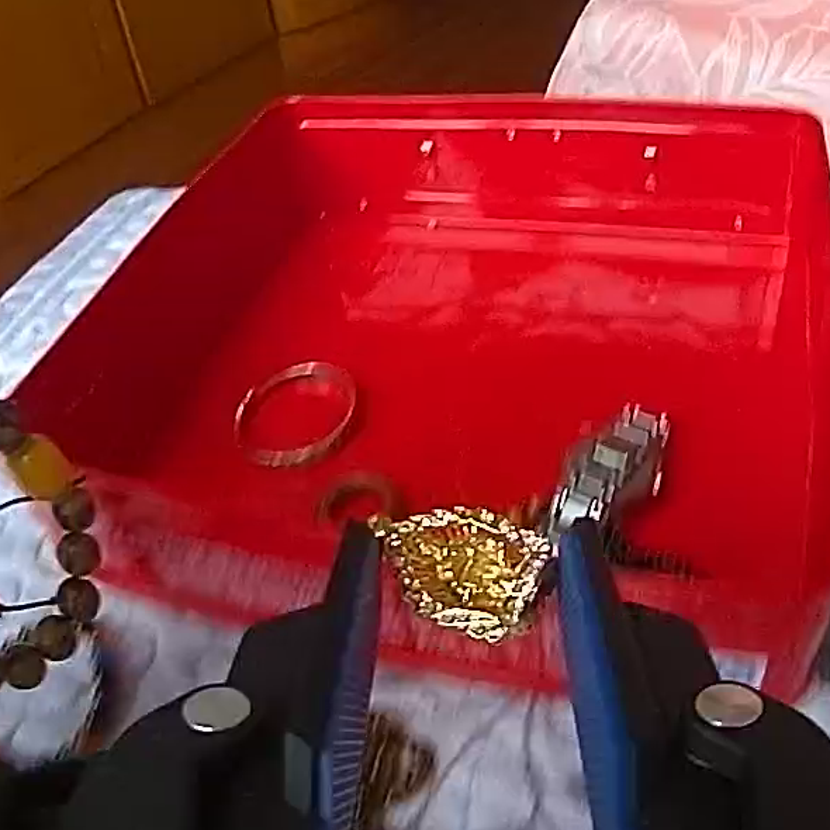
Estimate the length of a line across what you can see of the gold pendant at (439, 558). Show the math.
Real span ≈ 2.4 cm
Endpoints: (379, 535), (537, 595)
Span in pixels = √((537 - 379)² + (595 - 535)²) = 169 px
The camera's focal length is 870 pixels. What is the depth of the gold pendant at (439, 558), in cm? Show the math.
Depth = focal length · real span / span in pixels = 870 · 2.4 / 169 = 12.4 cm
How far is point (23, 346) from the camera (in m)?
0.388
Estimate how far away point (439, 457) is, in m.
0.302
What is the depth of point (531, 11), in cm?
196.7
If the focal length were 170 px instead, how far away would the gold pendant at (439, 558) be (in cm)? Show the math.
Depth = focal length · real span / span in pixels = 170 · 2.4 / 169 = 2.4 cm
